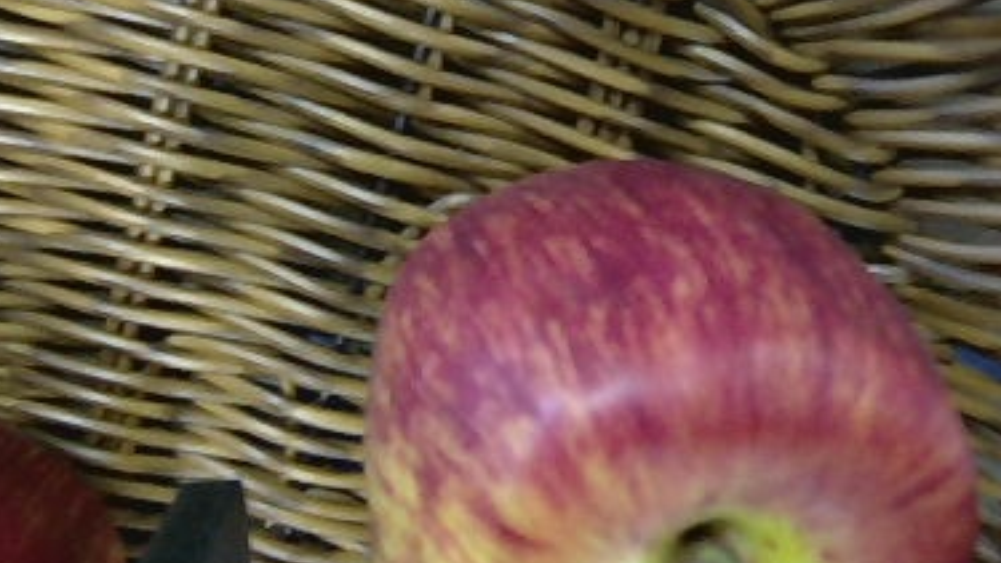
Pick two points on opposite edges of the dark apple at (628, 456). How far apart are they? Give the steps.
True size ≈ 7.2 cm
Edges: (369, 456), (970, 456)
Size in pixels = 970 − 369 = 601 px
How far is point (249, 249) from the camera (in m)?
0.21
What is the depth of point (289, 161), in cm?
20.1
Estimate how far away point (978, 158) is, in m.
0.18
